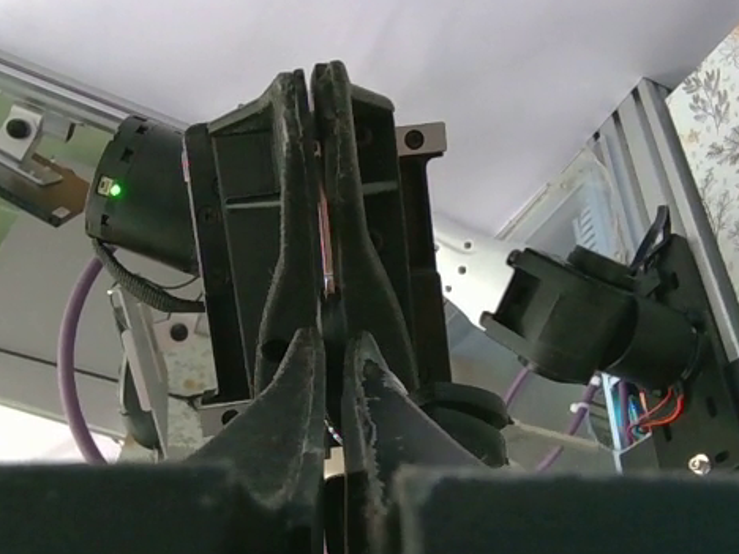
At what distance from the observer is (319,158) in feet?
0.418

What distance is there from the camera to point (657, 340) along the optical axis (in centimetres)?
47.2

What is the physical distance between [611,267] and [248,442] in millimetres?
402

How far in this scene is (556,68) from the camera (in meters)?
0.685

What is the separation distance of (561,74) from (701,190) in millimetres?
204

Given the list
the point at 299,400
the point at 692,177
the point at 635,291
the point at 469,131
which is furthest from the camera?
the point at 469,131

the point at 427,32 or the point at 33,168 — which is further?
the point at 33,168

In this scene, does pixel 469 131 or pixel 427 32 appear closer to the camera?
pixel 427 32

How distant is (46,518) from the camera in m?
0.032

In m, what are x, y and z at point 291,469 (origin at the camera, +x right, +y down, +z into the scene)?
(-0.009, 0.021, 0.074)

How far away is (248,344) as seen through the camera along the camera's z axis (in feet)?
0.650

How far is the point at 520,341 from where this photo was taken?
1.476 feet

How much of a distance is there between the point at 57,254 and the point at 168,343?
165.6 cm

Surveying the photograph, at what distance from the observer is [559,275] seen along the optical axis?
1.437 feet

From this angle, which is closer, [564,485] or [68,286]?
[564,485]

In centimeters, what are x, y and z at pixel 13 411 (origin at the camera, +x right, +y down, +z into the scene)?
(-111.5, 42.0, 209.5)

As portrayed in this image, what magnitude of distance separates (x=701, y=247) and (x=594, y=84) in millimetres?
241

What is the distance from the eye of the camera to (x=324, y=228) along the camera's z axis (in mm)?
139

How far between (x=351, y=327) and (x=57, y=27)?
0.684 meters

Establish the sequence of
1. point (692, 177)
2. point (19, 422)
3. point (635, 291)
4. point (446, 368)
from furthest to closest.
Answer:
1. point (19, 422)
2. point (692, 177)
3. point (635, 291)
4. point (446, 368)

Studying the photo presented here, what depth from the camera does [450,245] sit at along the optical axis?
1.611 feet

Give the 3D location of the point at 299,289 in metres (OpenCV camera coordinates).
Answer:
(-0.015, 0.003, 0.149)

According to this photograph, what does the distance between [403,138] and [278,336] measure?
0.076m
